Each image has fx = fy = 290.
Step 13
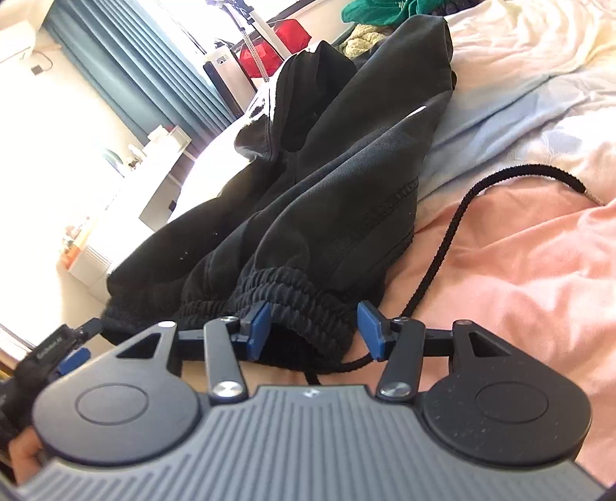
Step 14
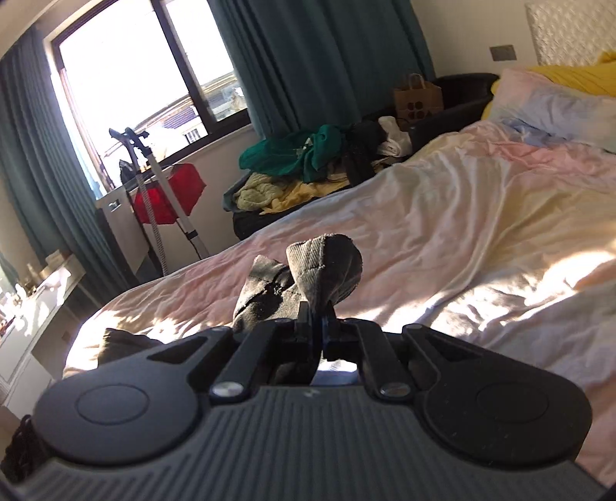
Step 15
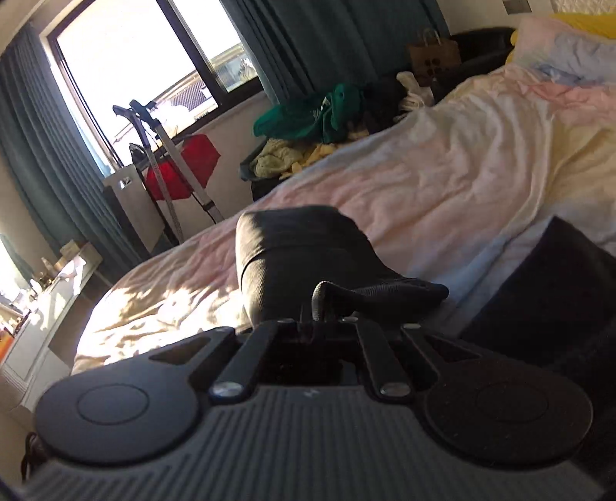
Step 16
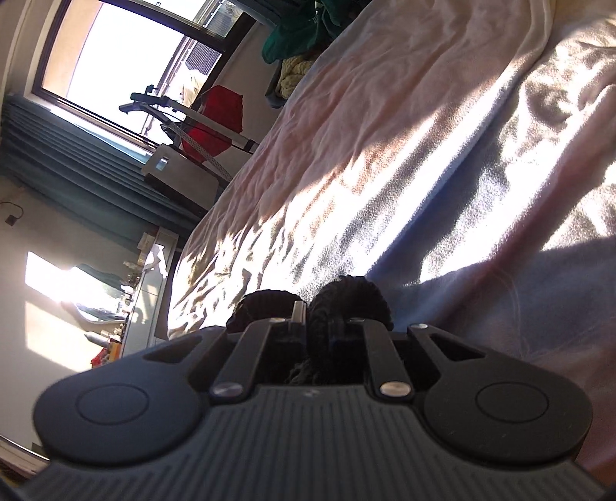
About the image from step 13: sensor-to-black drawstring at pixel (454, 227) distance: 210 millimeters
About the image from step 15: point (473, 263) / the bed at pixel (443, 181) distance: 186 millimeters
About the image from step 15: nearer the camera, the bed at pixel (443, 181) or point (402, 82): the bed at pixel (443, 181)
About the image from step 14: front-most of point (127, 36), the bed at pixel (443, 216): the bed at pixel (443, 216)
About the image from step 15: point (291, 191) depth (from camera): 568 millimeters
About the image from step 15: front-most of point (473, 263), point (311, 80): point (473, 263)
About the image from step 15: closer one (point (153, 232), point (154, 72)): point (153, 232)
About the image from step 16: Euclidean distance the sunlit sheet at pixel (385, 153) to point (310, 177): 134 millimeters
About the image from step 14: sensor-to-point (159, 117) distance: 1623 millimeters
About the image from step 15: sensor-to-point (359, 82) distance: 1510 millimeters
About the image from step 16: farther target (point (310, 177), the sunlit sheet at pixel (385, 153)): point (310, 177)
